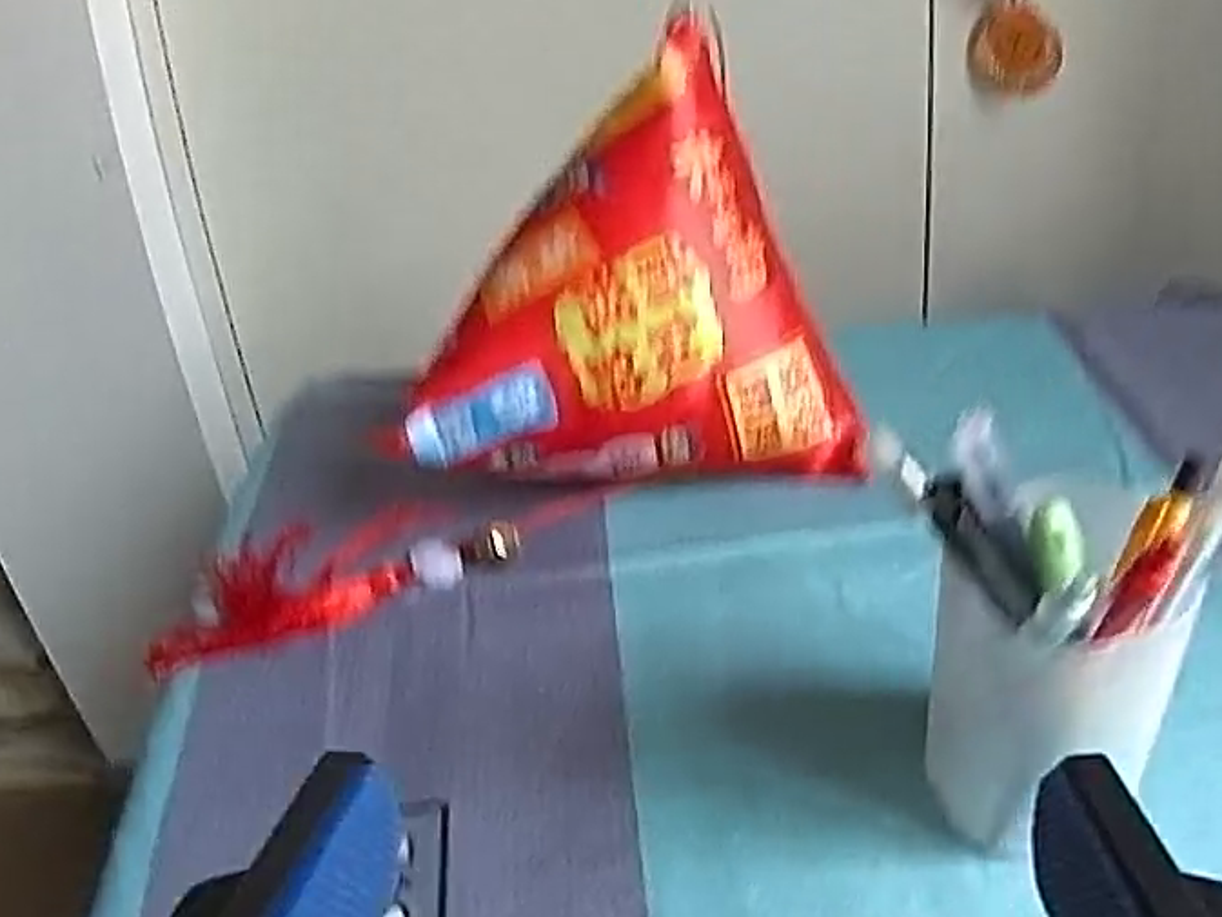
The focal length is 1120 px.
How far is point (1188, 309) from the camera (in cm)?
61.4
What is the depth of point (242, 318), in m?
0.752
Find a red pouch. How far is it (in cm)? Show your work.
Location: (638, 336)
Opposite edges: (621, 94), (631, 476)
Size in the image = √((631 − 621)² + (476 − 94)²) = 382 px
Actual size ≈ 15.7 cm
Depth = focal length × actual size ÷ size in the image = 1120 × 15.7 ÷ 382 = 46.0 cm
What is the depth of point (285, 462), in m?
0.518
